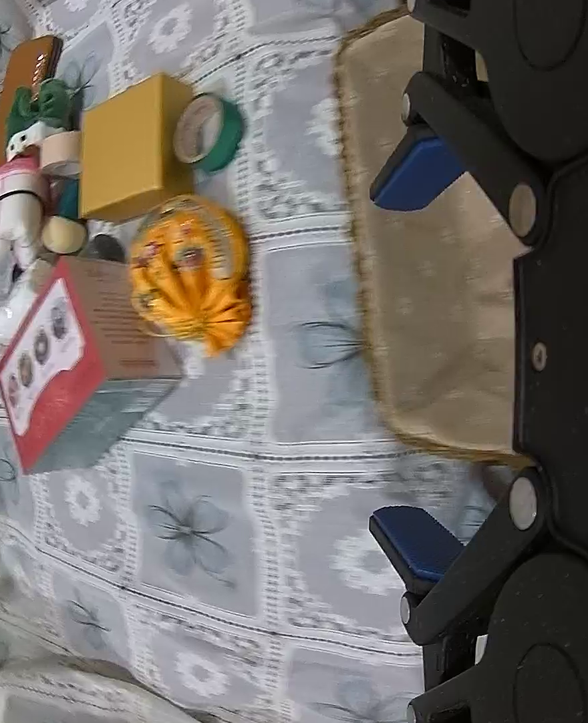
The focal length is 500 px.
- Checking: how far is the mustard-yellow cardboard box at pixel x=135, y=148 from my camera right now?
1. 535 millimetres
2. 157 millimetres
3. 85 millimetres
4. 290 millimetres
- 4
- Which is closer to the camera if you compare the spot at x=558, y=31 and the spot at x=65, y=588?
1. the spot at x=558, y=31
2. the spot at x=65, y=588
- 1
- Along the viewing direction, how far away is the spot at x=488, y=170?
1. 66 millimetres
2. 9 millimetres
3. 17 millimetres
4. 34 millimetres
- 1
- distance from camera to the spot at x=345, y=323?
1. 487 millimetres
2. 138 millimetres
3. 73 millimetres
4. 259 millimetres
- 4
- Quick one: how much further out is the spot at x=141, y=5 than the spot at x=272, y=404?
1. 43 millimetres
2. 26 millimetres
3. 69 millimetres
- 1
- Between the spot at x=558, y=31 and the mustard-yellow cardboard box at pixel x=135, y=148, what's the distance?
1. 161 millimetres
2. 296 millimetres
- 2
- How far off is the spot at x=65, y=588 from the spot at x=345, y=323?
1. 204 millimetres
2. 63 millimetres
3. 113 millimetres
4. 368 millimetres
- 4
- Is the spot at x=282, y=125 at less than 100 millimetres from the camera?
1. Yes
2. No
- 2
